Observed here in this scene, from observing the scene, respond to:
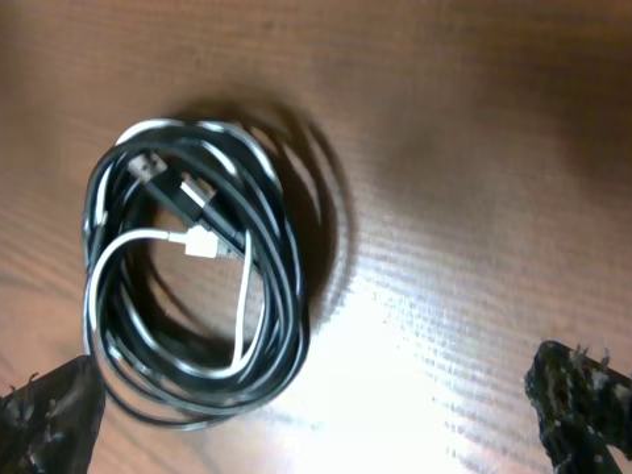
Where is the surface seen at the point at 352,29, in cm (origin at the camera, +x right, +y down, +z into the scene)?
(1.4, -8.0, 16.5)

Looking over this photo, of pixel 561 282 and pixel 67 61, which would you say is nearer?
pixel 561 282

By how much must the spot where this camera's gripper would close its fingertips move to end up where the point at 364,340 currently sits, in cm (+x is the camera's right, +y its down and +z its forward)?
(2.3, 0.9, 8.8)

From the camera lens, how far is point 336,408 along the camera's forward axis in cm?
19.2

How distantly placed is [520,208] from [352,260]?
0.217ft

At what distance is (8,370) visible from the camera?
278mm

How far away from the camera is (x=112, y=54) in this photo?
207mm

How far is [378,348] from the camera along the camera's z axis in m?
0.181

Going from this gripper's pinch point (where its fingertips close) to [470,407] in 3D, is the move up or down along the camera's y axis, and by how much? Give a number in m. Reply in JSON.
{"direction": "down", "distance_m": 0.033}

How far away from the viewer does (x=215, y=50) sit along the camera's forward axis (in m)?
0.187

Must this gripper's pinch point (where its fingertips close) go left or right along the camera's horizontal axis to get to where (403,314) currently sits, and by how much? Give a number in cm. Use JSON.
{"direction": "right", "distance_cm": 3.8}

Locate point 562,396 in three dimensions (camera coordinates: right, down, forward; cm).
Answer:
(4.6, 3.0, 8.1)

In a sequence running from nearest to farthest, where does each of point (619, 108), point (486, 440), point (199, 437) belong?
point (619, 108)
point (486, 440)
point (199, 437)

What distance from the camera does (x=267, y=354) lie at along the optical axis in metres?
0.178

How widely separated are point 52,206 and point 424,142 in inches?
8.17

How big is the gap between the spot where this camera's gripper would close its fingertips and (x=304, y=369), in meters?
0.104

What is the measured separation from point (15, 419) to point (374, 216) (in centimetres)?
13.5

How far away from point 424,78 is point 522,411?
131 millimetres

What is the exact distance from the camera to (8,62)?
234 millimetres

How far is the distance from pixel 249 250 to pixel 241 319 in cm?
3.7

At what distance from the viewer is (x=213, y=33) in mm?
186

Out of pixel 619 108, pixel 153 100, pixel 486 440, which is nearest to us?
pixel 619 108

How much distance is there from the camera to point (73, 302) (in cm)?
24.5

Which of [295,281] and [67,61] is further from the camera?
[67,61]

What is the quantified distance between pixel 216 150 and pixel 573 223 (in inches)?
5.26

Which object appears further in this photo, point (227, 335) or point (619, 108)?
point (227, 335)

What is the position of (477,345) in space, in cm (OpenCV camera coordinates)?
(6.2, 4.2, 16.6)
